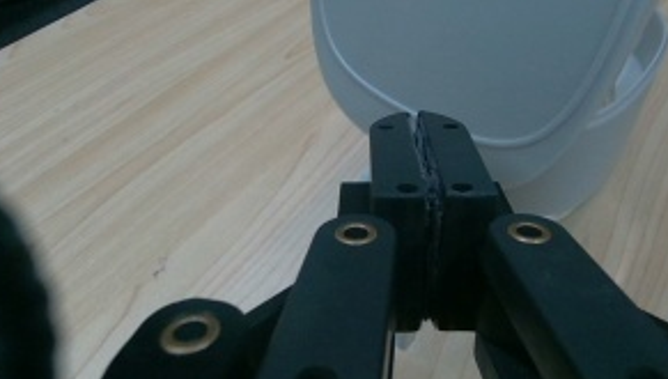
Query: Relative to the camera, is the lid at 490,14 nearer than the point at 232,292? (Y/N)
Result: Y
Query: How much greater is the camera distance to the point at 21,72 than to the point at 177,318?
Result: Approx. 28.4 centimeters
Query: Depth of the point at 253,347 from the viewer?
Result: Approx. 6.5 centimeters
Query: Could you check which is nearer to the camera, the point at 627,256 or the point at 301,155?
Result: The point at 627,256
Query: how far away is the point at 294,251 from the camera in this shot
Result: Approx. 22.9 centimeters
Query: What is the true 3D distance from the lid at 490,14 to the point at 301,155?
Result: Approx. 15.8 centimeters
